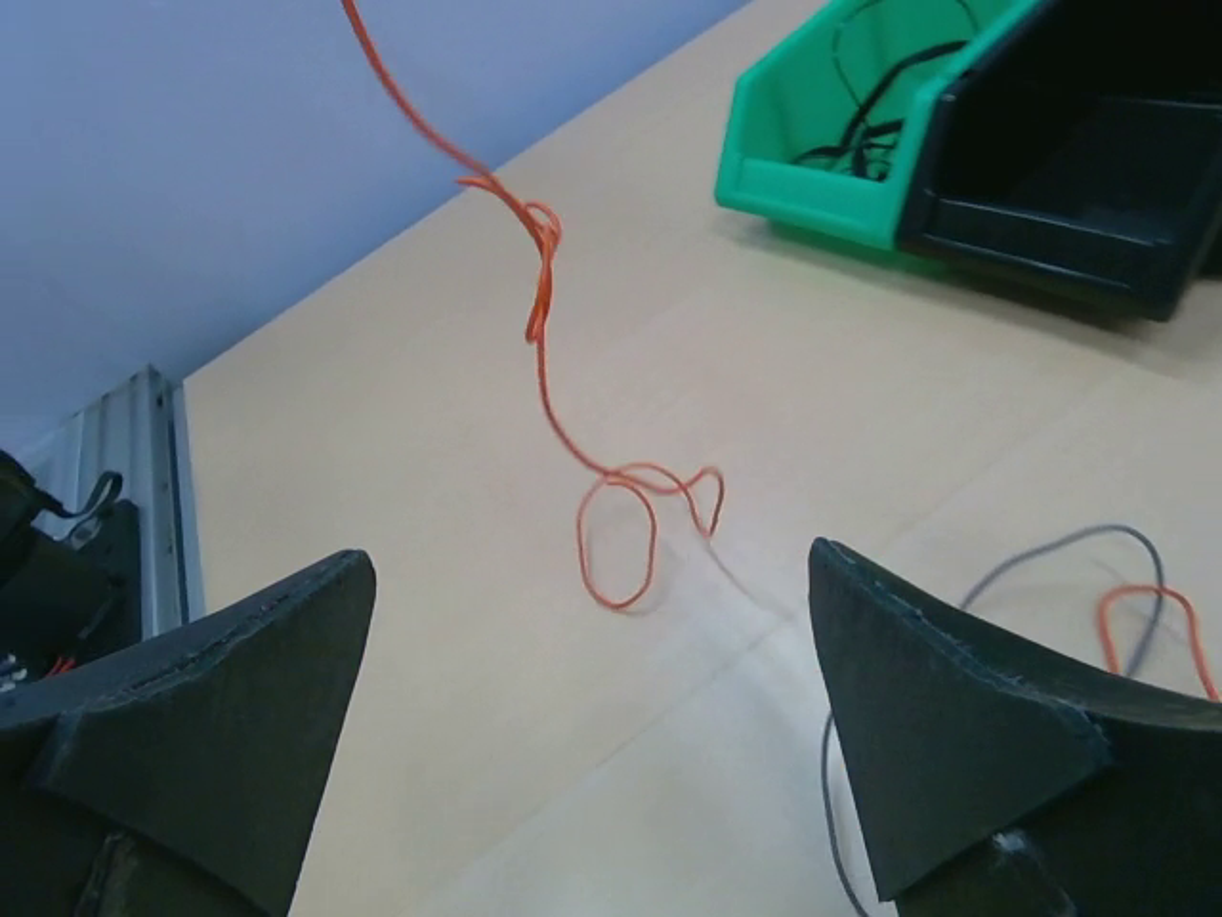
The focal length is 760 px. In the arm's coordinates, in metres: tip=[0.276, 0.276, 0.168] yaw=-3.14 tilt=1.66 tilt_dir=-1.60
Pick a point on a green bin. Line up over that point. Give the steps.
Green bin: pixel (892, 52)
Where the gripper would land: (754, 815)
Gap right in the picture: about 0.155 m
Gap up in the picture: about 0.396 m
Picture right, in the arm's axes = (cos(yaw), sin(yaw)) = (cos(-3.14), sin(-3.14)) = (-1.000, -0.002)
Picture up, in the arm's axes = (-sin(yaw), cos(yaw)) = (0.002, -1.000)
Move = gap right * picture right + gap up * picture up = 0.155 * (-1.000, -0.002) + 0.396 * (0.002, -1.000) = (-0.154, -0.396) m
Target = tip + move = (0.276, 0.276) + (-0.154, -0.396) = (0.122, -0.120) m
Length of the move = sqrt((-0.154)^2 + (-0.396)^2) = 0.425 m
Lined up to begin with (within 0.02 m)? 0.425 >= 0.02, so no
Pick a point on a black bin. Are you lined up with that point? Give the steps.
Black bin: pixel (1066, 176)
Where the gripper would land: (754, 815)
Gap right in the picture: about 0.203 m
Gap up in the picture: about 0.273 m
Picture right, in the arm's axes = (cos(yaw), sin(yaw)) = (cos(-3.14), sin(-3.14)) = (-1.000, -0.002)
Picture up, in the arm's axes = (-sin(yaw), cos(yaw)) = (0.002, -1.000)
Move = gap right * picture right + gap up * picture up = 0.203 * (-1.000, -0.002) + 0.273 * (0.002, -1.000) = (-0.202, -0.273) m
Target = tip + move = (0.276, 0.276) + (-0.202, -0.273) = (0.074, 0.003) m
Length of the move = sqrt((-0.202)^2 + (-0.273)^2) = 0.340 m
Lined up (within 0.02 m)? 0.340 >= 0.02, so no
